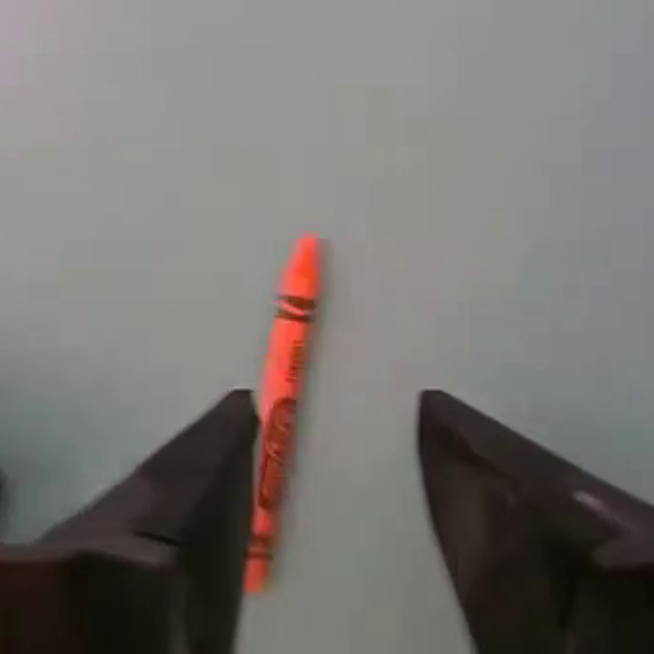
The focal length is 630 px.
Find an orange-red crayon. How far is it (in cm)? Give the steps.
Pixel: (283, 385)
Endpoints: (246, 589), (308, 235)
Size in pixels = √((308 − 246)² + (589 − 235)²) = 359 px
True size ≈ 8.7 cm
Distance = focal length × true size / size in pixels = 630 × 8.7 / 359 = 15.3 cm
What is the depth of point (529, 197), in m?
0.133
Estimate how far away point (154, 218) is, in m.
0.177
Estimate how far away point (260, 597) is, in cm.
14.7
